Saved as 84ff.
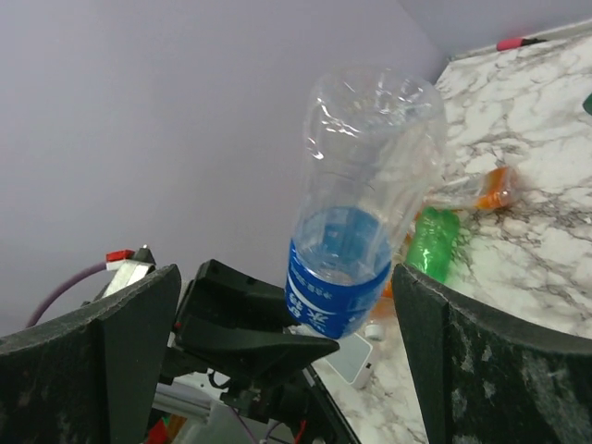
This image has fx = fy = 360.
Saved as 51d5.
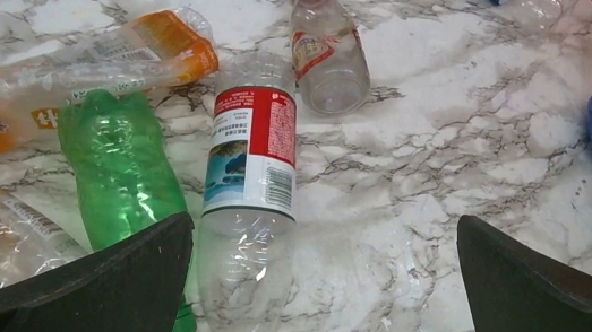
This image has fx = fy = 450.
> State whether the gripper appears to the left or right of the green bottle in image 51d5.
right
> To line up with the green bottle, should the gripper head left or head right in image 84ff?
right
